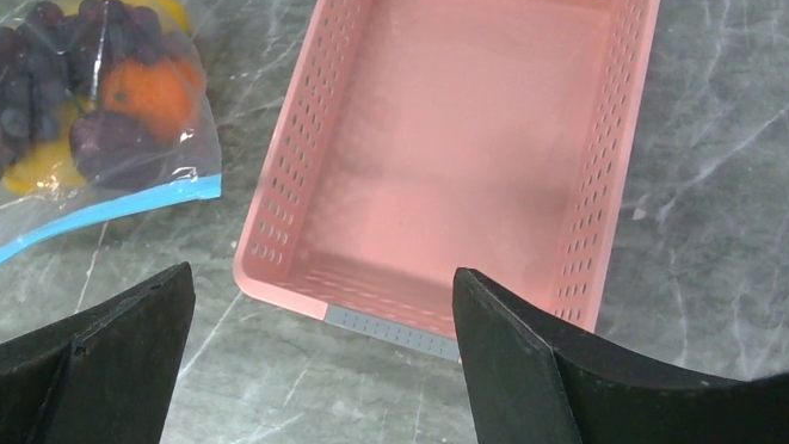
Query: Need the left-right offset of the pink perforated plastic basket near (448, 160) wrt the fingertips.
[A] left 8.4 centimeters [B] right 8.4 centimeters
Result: [B]
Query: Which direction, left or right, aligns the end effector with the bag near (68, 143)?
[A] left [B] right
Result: [A]
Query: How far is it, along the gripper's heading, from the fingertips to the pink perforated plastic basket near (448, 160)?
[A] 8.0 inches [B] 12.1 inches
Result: [A]
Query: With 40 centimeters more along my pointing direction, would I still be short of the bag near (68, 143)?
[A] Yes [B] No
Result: [B]
